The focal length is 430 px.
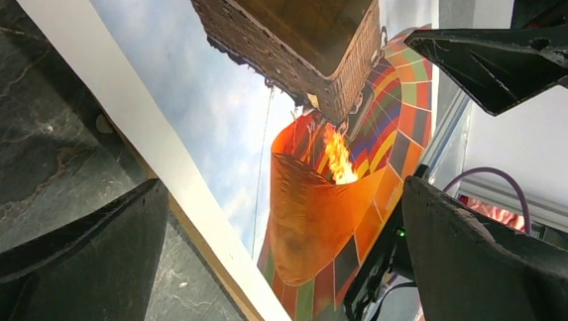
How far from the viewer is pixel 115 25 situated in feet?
0.412

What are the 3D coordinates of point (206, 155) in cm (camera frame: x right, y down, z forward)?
(-3.2, -0.3, 18.0)

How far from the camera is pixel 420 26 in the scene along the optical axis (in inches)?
13.69

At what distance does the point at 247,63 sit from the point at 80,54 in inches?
2.95

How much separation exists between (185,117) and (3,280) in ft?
0.341

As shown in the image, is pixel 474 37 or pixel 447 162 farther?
pixel 447 162

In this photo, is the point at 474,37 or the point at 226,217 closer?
the point at 226,217

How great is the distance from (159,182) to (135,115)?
0.025 m

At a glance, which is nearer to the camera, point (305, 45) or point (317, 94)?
point (305, 45)

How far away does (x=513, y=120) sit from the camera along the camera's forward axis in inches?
26.07

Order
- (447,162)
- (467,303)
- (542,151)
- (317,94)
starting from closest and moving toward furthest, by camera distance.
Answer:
(467,303) < (317,94) < (447,162) < (542,151)

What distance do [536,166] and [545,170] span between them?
14mm

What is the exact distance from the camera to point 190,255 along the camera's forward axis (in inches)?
7.96

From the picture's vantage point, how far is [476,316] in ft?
0.297

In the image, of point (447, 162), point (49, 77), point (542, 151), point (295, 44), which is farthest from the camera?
point (542, 151)

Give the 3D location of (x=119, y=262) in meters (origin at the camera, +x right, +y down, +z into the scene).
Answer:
(-0.040, 0.024, 0.105)

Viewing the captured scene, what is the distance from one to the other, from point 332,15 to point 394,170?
22.6 centimetres

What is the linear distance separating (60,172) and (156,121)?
0.115 ft

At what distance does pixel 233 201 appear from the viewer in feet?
0.683

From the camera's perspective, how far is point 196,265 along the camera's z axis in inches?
8.23

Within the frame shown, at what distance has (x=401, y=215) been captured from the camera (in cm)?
47.6

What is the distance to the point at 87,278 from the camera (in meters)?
0.089

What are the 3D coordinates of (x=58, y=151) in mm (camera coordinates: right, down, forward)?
(-68, -3, 130)
